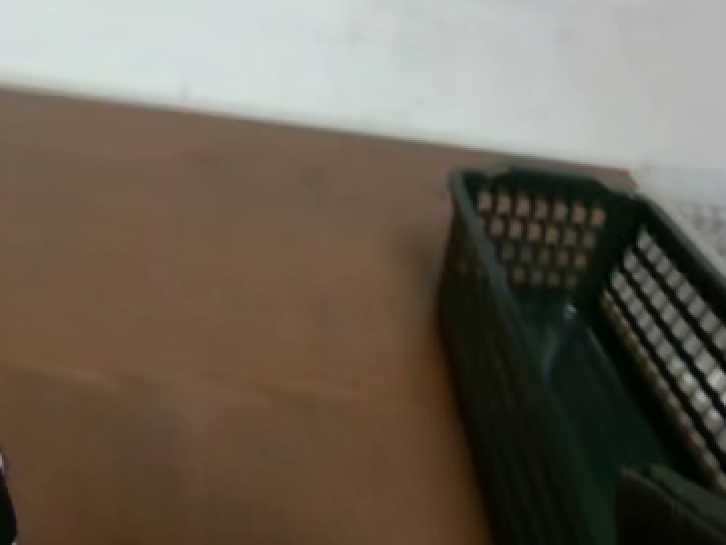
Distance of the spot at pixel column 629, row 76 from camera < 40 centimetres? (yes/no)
no
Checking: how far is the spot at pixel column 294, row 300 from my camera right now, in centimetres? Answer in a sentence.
The camera is separated from the spot at pixel column 294, row 300 by 38.8 centimetres.
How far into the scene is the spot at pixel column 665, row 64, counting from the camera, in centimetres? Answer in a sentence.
The distance between the lens and the spot at pixel column 665, row 64 is 61.5 centimetres.
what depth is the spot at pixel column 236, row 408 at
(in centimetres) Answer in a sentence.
The estimated depth of the spot at pixel column 236, row 408 from the camera is 31.1 centimetres.
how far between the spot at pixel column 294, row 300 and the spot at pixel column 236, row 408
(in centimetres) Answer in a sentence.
Between the spot at pixel column 294, row 300 and the spot at pixel column 236, row 408, the distance is 9.4 centimetres.
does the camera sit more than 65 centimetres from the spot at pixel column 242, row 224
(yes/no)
no
